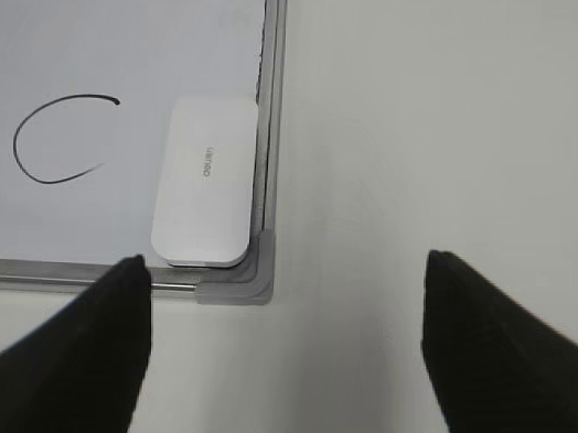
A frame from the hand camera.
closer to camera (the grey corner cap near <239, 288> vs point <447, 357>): point <447, 357>
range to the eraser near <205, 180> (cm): 35.5
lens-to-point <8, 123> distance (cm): 40.3
